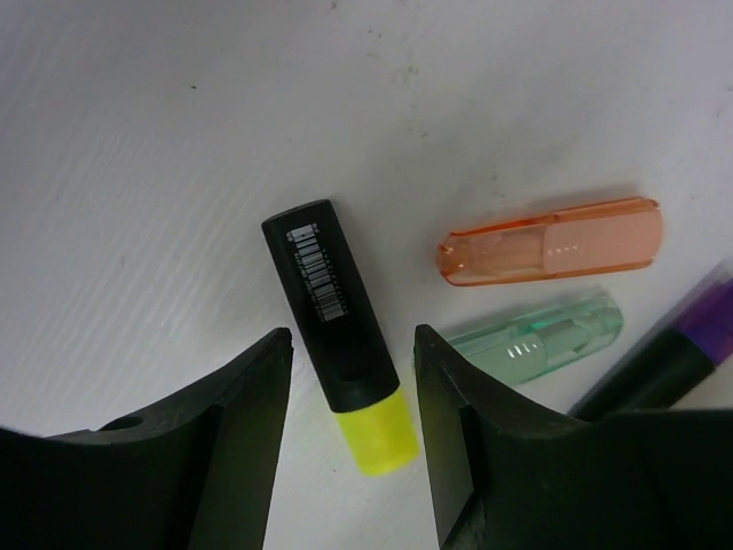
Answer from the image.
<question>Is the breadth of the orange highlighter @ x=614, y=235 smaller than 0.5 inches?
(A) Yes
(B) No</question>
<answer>B</answer>
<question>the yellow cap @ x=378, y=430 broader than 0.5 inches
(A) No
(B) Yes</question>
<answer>B</answer>
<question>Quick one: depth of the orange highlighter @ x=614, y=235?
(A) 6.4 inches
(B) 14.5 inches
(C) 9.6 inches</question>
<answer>A</answer>
